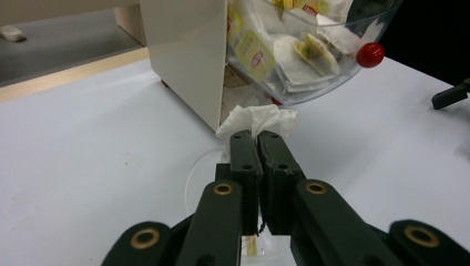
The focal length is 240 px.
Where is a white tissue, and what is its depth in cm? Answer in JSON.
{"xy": [255, 119], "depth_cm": 12.7}
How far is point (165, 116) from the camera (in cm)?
30.0
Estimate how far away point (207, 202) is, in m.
0.066
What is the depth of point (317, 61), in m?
0.169
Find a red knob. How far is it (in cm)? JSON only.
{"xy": [370, 53], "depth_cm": 16.2}
